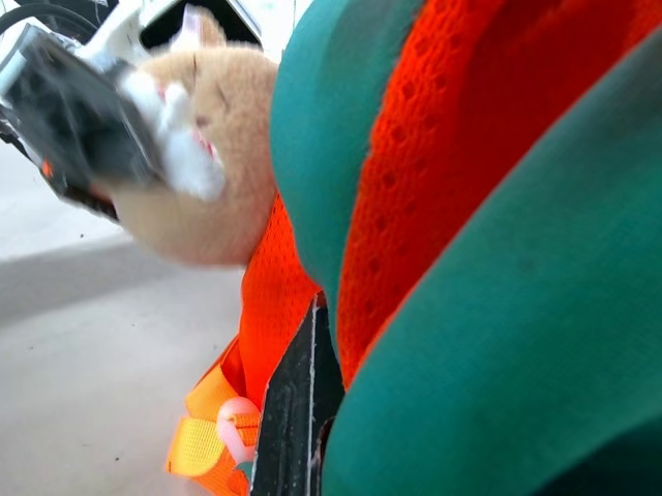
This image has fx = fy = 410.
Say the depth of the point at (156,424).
About 0.23m

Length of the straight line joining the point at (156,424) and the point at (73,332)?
About 0.10m

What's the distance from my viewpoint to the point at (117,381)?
About 0.25m

